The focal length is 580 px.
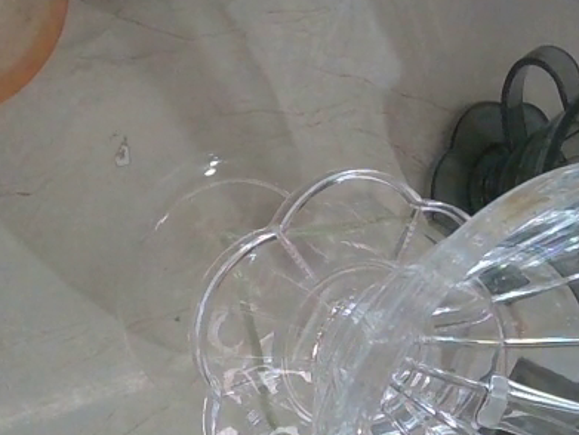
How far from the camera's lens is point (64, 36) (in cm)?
22.2

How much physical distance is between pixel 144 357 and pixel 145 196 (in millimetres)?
69

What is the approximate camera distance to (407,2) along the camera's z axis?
0.939 feet

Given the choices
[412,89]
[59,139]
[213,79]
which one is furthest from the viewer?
[412,89]

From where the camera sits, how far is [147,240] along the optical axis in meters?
0.243

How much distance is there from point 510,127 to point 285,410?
0.564ft

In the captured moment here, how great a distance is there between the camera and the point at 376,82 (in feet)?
0.930

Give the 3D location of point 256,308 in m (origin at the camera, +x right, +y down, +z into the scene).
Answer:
(-0.015, 0.042, 0.266)

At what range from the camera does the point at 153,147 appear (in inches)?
9.48

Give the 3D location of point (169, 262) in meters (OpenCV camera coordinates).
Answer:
(-0.051, 0.019, 0.248)

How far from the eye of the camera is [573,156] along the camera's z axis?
297 mm

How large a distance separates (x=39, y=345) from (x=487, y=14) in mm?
270

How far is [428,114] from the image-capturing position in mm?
299

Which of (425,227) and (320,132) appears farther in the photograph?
(425,227)

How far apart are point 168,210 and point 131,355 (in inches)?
2.49

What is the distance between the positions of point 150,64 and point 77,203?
0.062 meters

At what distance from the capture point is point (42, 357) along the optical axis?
9.05 inches

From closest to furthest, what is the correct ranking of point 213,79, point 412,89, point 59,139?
point 59,139 < point 213,79 < point 412,89

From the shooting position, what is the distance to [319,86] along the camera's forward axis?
27.0 centimetres

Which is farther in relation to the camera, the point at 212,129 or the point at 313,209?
the point at 313,209

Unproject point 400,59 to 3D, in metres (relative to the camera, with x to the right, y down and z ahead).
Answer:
(0.055, -0.077, 0.288)

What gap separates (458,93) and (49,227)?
0.209 metres

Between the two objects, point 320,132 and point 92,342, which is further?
point 320,132
